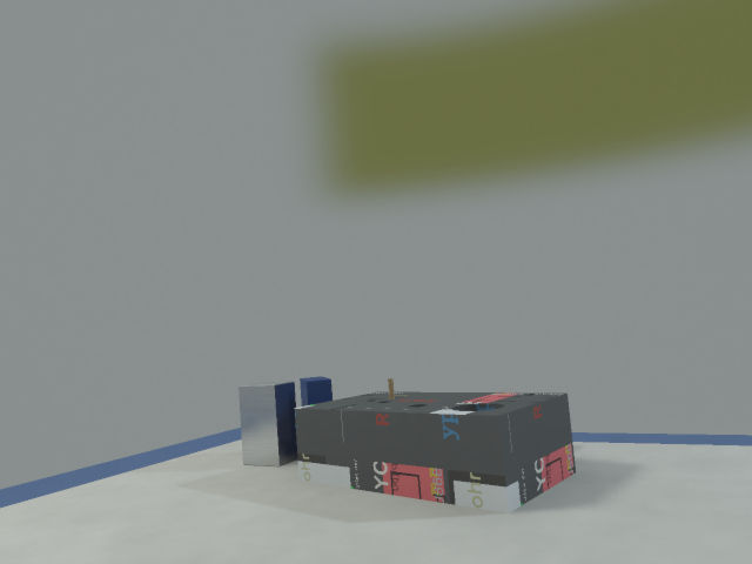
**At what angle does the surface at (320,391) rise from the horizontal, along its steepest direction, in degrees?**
90

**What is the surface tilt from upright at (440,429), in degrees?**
0

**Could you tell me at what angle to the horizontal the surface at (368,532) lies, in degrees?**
0

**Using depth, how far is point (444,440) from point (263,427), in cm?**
23.4

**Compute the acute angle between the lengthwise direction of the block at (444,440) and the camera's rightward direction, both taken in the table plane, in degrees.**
41

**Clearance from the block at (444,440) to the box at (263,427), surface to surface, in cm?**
5.9

